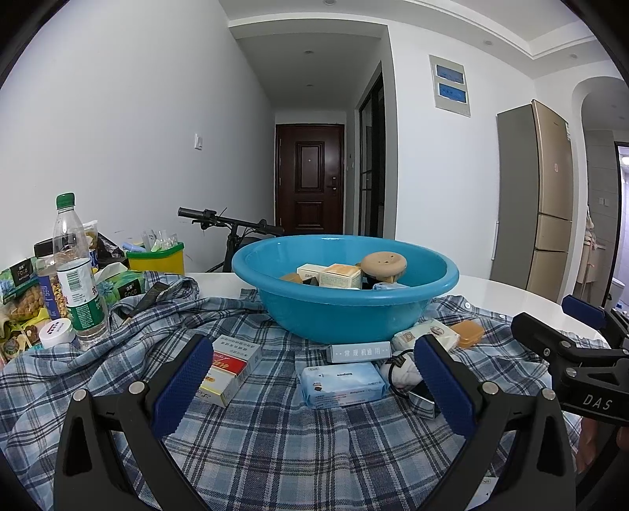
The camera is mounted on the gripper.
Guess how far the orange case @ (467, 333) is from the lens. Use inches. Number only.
11
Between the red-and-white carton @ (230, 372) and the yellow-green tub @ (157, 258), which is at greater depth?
yellow-green tub
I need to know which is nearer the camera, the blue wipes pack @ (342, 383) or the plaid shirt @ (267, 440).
plaid shirt
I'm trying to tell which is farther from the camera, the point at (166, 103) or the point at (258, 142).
point at (258, 142)
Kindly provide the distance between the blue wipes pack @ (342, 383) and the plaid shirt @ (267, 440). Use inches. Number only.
3
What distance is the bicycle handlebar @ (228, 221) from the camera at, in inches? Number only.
36
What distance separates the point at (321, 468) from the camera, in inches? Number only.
5
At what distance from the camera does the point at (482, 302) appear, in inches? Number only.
16
